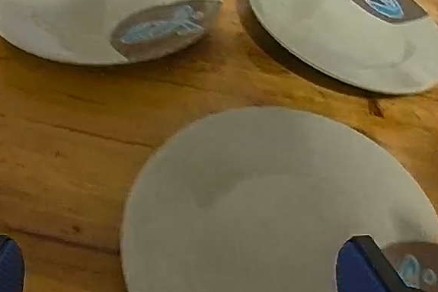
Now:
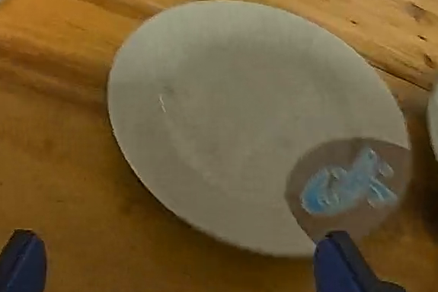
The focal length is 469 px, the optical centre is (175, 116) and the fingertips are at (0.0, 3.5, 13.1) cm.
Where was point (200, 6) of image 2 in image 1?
out of view
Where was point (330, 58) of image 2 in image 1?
out of view
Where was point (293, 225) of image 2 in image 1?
[112, 50]
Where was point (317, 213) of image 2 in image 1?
[131, 42]
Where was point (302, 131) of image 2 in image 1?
[129, 1]
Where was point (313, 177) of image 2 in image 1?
[136, 26]
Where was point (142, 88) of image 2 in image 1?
out of view
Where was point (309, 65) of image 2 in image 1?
out of view
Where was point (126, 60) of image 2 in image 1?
out of view
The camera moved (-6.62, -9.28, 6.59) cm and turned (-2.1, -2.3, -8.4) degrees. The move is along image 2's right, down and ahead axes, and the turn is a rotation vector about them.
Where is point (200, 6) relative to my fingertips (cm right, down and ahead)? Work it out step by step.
Match in image 1: out of view, so can't triangulate
Estimated depth ≈ 25.2 cm
Right of the camera = (x - centre x) * depth / focal length = (200 - 175) * 25.2 / 469 = 1.3 cm
Down from the camera = (y - centre y) * depth / focal length = (6 - 116) * 25.2 / 469 = -5.9 cm
Offset = (right, down, depth) - fingertips = (1.3, -5.9, 25.2) - (0.0, 3.5, 13.1) = (1.3, -9.4, 12.1) cm
Between the fingers? no
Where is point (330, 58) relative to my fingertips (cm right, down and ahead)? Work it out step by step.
Match in image 1: out of view, so can't triangulate
Estimated depth ≈ 25.1 cm
Right of the camera ≈ 8.7 cm
Down from the camera ≈ -3.3 cm
Offset = (right, down, depth) - fingertips = (8.7, -3.3, 25.1) - (0.0, 3.5, 13.1) = (8.7, -6.8, 12.0) cm
Between the fingers? no
